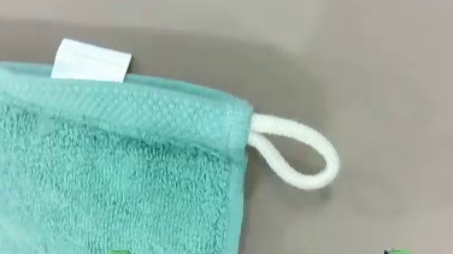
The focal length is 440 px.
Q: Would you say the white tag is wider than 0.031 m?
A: no
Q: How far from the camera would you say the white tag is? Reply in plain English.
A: It's 0.163 m away.
